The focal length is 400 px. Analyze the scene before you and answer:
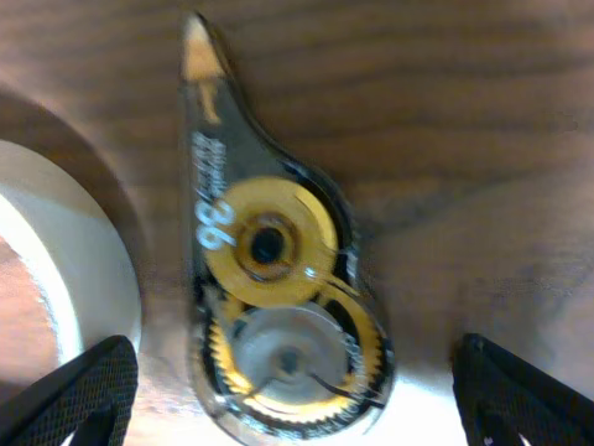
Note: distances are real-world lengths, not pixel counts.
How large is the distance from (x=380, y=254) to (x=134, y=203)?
0.212 ft

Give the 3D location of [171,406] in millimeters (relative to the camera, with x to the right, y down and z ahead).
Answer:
(-36, 53, 115)

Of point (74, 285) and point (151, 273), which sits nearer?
point (74, 285)

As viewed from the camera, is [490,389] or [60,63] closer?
[490,389]

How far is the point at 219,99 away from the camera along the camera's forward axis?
90 millimetres

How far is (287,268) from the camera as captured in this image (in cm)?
9.1

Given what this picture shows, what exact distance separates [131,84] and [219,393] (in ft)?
0.26

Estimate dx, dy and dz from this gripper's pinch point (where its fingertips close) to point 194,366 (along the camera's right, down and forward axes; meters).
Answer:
(-0.026, 0.003, 0.011)

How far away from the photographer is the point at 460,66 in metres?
0.09

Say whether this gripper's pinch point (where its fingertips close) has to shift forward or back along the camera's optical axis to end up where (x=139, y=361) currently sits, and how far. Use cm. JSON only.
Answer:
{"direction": "forward", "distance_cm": 1.9}

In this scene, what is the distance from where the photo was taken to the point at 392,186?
3.71 inches

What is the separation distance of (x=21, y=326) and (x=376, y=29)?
12.7cm

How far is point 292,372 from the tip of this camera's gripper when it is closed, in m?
0.001

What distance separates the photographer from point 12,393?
123 millimetres

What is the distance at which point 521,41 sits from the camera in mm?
85

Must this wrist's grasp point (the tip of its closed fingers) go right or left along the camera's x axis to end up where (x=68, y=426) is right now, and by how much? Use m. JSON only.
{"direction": "left", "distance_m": 0.038}

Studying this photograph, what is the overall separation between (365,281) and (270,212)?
0.100 feet

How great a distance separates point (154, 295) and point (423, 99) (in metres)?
0.09

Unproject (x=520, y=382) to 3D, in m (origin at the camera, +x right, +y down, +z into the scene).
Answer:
(0.040, 0.028, 0.071)

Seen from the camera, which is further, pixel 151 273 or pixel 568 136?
pixel 151 273

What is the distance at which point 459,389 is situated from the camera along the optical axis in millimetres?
91

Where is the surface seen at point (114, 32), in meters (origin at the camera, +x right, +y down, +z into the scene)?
(-0.045, -0.046, 0.097)

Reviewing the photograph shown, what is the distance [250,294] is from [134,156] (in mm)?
46

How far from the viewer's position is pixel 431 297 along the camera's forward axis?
0.322 feet

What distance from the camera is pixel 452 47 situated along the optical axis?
87mm
